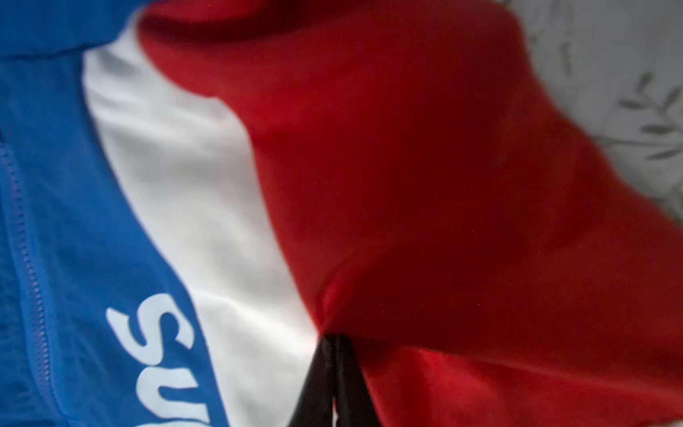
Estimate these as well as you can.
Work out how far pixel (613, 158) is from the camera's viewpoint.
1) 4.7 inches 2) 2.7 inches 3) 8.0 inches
2

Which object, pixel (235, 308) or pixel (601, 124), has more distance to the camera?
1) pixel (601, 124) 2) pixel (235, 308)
2

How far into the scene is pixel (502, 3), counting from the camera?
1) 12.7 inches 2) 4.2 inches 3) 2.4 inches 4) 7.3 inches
3

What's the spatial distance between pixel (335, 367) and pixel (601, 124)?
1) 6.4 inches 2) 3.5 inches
2

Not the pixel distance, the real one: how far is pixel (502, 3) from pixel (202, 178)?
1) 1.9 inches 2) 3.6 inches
2

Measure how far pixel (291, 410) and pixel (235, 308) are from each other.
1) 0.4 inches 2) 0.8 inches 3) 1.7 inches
3

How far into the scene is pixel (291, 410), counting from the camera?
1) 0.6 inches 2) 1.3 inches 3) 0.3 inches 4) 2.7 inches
4

